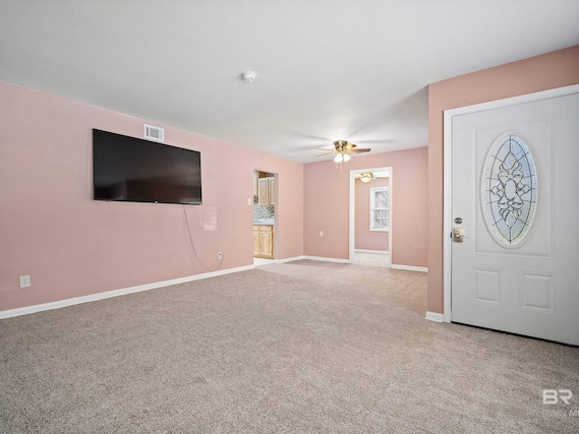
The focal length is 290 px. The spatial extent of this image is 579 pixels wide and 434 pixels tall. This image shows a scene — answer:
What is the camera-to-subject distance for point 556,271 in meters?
2.55

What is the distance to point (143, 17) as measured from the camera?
83.2 inches

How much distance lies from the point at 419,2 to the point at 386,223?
7.72 meters

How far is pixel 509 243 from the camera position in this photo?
9.04 feet

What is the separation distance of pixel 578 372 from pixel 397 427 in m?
1.56

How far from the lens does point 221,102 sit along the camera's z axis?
3.65 meters

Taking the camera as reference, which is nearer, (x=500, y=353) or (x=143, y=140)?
(x=500, y=353)

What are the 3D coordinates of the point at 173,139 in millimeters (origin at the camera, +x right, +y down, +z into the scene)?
(-1895, -1259, 4718)

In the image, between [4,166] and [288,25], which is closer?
[288,25]

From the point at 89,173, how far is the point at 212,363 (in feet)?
10.0

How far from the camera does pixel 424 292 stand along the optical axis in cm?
431

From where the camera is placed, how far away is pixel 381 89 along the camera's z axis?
3.35 metres

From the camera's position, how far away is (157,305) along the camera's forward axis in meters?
3.55

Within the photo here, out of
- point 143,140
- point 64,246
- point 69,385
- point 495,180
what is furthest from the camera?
point 143,140

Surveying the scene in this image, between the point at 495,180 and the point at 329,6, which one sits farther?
the point at 495,180

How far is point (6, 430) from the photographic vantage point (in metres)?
1.43

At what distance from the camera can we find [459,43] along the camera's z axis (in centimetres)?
246

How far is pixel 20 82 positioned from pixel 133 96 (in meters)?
1.09

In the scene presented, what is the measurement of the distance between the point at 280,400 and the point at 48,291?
10.6 feet

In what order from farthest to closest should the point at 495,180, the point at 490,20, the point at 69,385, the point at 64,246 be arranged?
the point at 64,246
the point at 495,180
the point at 490,20
the point at 69,385

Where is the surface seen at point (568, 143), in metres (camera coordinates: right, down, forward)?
(2.35, -0.62, 2.50)

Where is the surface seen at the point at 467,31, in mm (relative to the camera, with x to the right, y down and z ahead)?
(1385, -1452, 2299)

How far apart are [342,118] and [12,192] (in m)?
4.12
